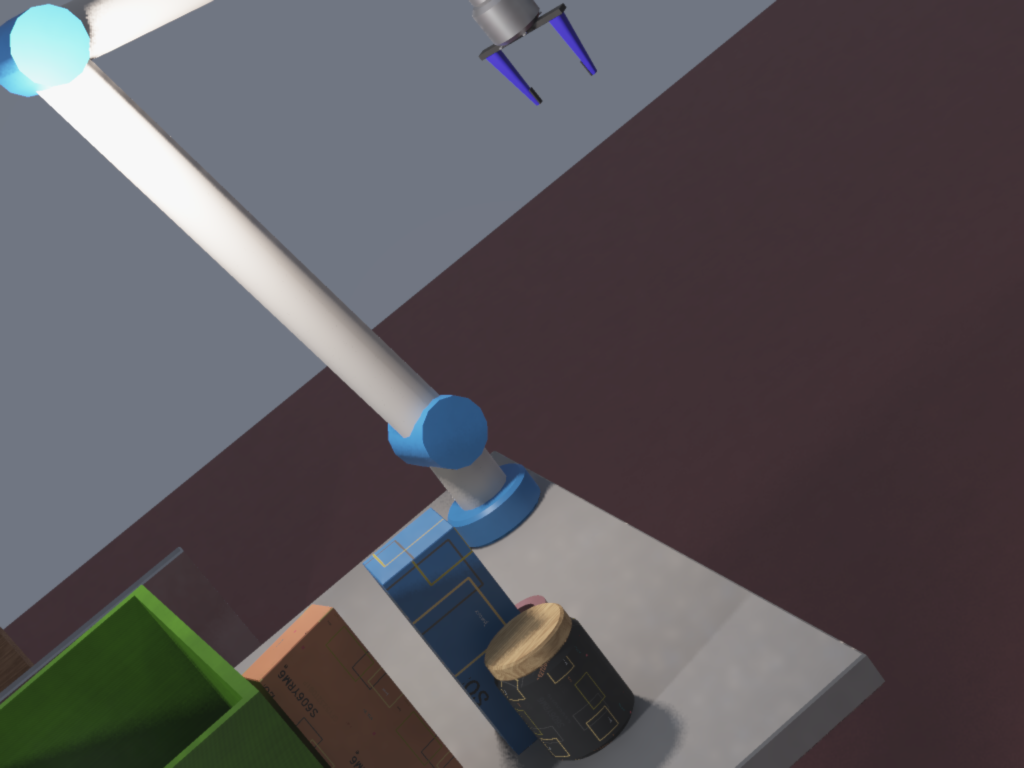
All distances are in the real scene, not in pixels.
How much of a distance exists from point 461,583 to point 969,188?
304.3cm

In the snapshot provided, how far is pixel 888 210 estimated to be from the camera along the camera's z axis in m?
4.630

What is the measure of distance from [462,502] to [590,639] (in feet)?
1.572

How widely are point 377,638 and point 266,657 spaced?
40.0cm

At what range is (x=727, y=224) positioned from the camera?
17.038ft

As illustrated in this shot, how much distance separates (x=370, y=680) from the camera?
1.672m

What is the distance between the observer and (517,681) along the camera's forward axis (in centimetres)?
158.9

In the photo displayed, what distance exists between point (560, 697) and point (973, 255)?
2770mm

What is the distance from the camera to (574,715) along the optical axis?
159.2 cm

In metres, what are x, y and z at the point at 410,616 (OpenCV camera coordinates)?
(-0.079, 0.181, 1.635)

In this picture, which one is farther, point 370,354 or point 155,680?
point 370,354

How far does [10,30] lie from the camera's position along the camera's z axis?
183.1 centimetres

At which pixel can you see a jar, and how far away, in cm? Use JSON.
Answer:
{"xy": [559, 682], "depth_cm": 158.3}

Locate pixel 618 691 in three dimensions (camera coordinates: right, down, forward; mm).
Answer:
(82, 236, 1613)

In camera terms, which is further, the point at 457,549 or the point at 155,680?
the point at 155,680

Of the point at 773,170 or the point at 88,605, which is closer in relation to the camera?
the point at 773,170

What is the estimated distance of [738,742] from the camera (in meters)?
1.502

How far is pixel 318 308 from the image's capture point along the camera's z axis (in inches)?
77.81
